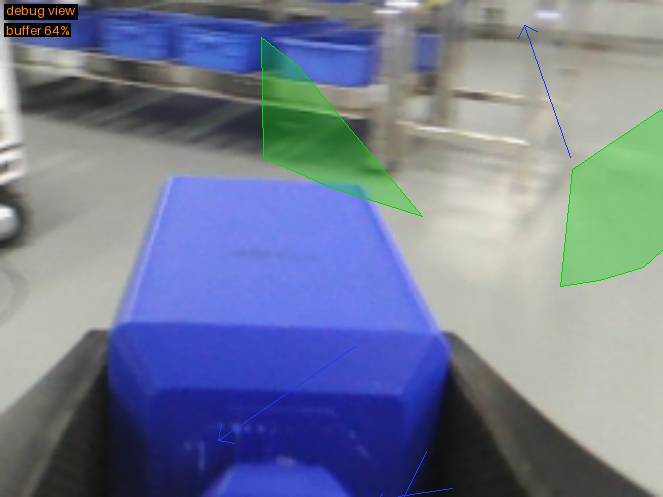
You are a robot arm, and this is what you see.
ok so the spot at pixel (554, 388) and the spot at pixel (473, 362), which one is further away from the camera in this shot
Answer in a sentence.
Of the spot at pixel (554, 388) and the spot at pixel (473, 362), the one farther from the camera is the spot at pixel (554, 388).
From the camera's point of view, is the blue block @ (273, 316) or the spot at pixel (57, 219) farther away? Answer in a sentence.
Of the pair the spot at pixel (57, 219) and the blue block @ (273, 316), the one farther out is the spot at pixel (57, 219).
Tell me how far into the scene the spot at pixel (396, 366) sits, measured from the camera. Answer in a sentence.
In camera coordinates, the spot at pixel (396, 366) has a depth of 11.0 cm.
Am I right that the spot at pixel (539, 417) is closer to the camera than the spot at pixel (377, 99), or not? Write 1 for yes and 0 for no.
1
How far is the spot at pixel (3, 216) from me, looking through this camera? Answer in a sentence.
From the lens, the spot at pixel (3, 216) is about 233.8 cm away.
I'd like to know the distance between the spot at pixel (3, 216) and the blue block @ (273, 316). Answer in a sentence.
In the real scene, the spot at pixel (3, 216) and the blue block @ (273, 316) are separated by 245.1 cm, point to point.
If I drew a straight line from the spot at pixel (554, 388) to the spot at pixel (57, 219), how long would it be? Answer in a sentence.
The 3D distance between the spot at pixel (554, 388) and the spot at pixel (57, 219) comes to 170.7 cm.
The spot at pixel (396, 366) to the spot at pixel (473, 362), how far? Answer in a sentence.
The estimated distance from the spot at pixel (473, 362) to the spot at pixel (396, 366) is 2.2 cm.
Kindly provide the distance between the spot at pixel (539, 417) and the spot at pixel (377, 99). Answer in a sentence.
Measured in 3D, the distance from the spot at pixel (539, 417) to the spot at pixel (377, 99) is 274.5 cm.
